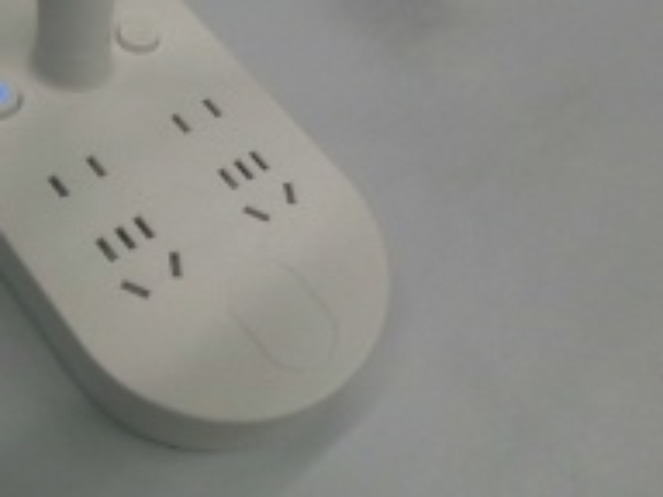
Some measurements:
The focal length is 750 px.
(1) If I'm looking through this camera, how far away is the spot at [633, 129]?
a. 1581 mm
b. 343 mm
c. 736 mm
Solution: b.
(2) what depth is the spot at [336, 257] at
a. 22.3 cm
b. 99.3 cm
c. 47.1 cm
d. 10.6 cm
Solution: a.
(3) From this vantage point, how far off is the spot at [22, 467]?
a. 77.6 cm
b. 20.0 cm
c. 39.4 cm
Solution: b.
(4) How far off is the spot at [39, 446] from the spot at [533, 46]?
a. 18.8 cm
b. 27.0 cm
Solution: b.
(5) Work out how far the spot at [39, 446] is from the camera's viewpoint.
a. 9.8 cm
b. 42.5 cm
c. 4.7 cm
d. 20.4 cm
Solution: d.
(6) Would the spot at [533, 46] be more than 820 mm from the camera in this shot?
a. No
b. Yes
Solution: a.
